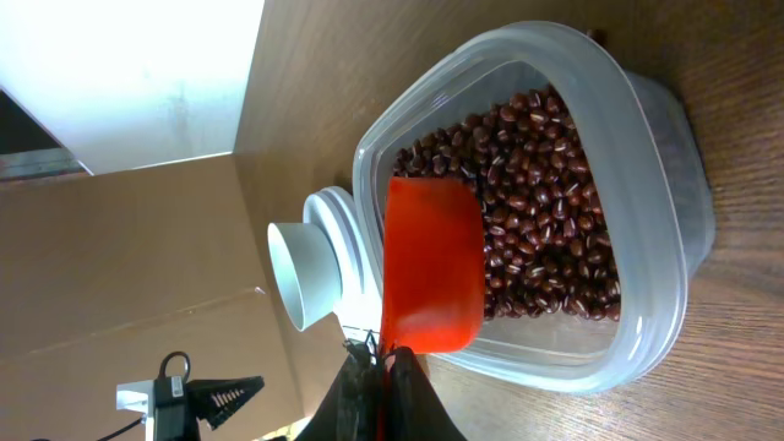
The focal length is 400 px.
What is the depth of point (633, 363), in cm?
10.2
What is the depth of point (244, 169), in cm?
107.2
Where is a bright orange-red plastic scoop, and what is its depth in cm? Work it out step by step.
Pixel: (434, 237)
Opposite edges: (384, 264), (483, 267)
Size in pixels = √((483 - 384)² + (267 - 264)²) = 99 px
Real size ≈ 3.1 cm
Depth = focal length · real size / size in pixels = 400 · 3.1 / 99 = 12.5 cm
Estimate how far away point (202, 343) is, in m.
1.105
